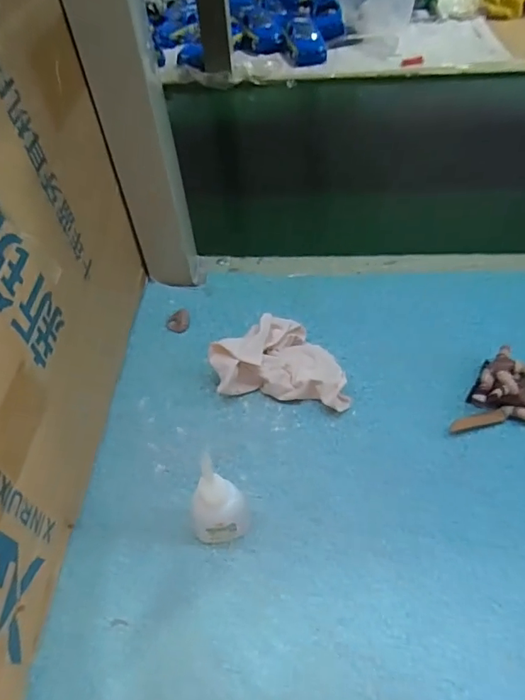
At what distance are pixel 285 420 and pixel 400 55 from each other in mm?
634

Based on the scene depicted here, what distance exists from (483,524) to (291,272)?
10.19 inches

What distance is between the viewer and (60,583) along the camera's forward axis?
0.940 feet

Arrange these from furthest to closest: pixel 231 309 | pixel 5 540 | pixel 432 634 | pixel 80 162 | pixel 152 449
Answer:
1. pixel 231 309
2. pixel 152 449
3. pixel 80 162
4. pixel 432 634
5. pixel 5 540

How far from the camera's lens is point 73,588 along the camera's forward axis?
0.285m

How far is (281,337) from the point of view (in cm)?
35.7

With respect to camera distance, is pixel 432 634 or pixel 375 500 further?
pixel 375 500

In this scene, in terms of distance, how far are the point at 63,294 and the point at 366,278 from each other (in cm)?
26.4

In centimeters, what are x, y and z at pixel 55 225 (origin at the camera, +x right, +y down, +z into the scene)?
(-11.7, -7.0, 27.0)

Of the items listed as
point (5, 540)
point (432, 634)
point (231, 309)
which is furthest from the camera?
point (231, 309)

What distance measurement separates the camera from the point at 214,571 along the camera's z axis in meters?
0.285

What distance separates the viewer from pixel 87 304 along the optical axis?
31.4cm

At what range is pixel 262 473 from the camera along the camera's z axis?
0.323 m

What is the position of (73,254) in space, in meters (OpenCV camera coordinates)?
(-0.115, -0.058, 0.291)

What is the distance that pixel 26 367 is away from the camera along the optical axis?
0.241 meters

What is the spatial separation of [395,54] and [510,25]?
0.769ft

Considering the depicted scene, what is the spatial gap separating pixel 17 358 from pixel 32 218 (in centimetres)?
7.3

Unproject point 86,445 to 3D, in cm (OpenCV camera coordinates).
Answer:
(-11.6, 6.3, 31.6)

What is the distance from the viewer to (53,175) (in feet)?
0.876

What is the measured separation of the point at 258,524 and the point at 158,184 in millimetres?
251

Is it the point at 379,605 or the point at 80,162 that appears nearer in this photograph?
the point at 379,605

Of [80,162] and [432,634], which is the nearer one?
[432,634]

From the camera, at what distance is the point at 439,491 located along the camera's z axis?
0.303 m
